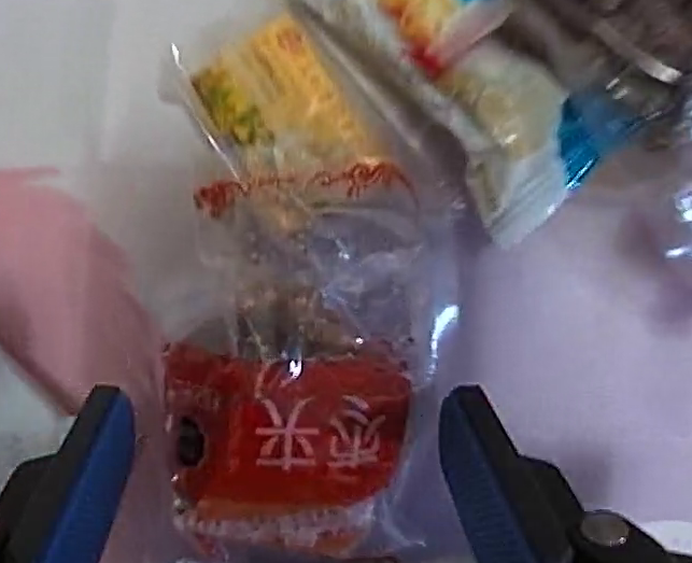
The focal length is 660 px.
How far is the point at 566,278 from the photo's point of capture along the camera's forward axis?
5.29 inches

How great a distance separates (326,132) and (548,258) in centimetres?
5.3

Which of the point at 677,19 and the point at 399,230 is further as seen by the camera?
the point at 399,230

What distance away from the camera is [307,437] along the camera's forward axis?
113 mm

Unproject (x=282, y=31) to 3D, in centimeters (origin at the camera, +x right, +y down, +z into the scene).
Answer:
(-1.2, -5.0, 12.5)

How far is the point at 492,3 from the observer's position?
10.9cm

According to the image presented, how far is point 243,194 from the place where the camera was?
0.118 metres

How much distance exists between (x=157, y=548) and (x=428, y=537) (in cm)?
6.6

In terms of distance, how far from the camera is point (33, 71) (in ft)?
0.500

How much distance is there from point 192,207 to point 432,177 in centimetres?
5.6

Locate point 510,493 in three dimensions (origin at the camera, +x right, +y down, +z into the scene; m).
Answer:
(0.022, 0.029, 0.084)

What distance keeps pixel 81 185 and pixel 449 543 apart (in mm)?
121

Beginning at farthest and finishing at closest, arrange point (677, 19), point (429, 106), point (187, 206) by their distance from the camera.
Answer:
point (187, 206) > point (429, 106) > point (677, 19)

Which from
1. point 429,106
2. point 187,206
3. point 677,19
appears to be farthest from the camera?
point 187,206

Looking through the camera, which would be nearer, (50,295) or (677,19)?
(677,19)

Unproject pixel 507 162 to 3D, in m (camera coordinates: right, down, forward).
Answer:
(0.030, -0.021, 0.116)

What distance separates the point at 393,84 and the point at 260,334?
0.053m

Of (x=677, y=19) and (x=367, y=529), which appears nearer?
(x=677, y=19)

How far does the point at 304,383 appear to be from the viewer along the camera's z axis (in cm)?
11.3

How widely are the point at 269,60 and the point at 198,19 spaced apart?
0.034 meters

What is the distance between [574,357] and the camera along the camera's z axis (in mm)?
135

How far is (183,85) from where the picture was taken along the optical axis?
0.146 m

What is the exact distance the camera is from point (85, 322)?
151 millimetres
